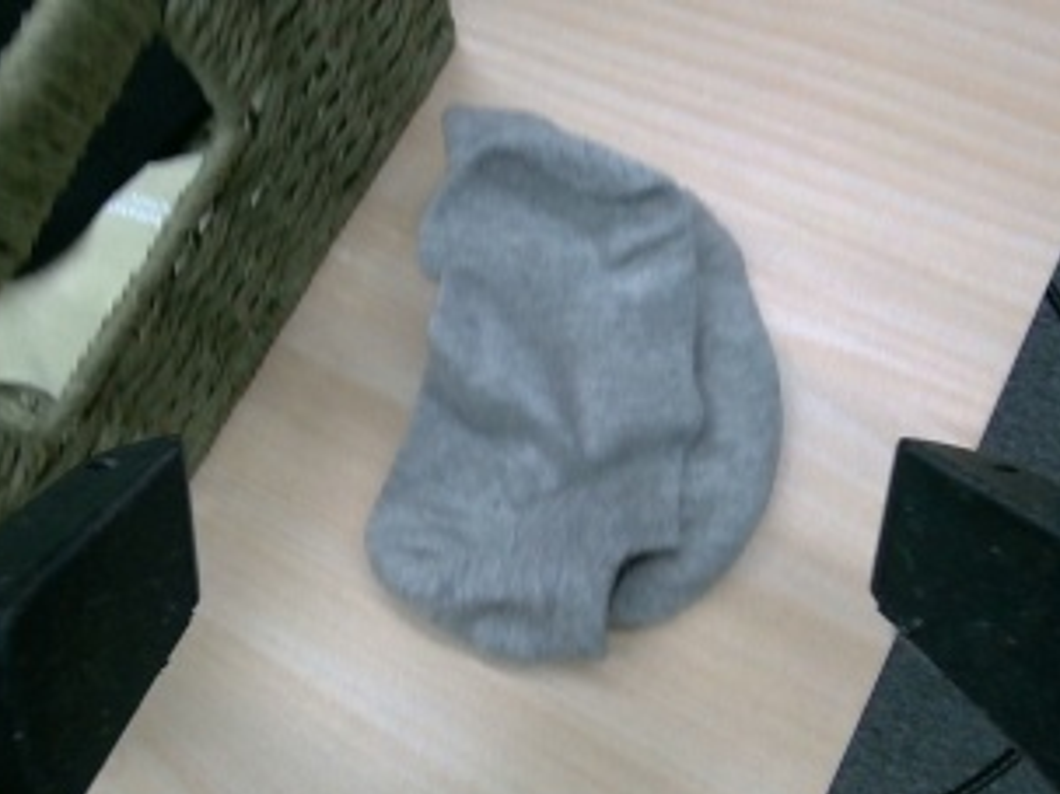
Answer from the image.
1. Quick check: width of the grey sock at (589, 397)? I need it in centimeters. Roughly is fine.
10
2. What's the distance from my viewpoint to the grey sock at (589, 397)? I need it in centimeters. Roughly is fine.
20
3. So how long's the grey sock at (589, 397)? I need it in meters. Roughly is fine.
0.14
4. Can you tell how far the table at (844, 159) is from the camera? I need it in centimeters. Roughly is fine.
22
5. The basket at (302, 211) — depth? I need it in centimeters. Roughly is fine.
21
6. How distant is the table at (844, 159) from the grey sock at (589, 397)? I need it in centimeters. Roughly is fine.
11
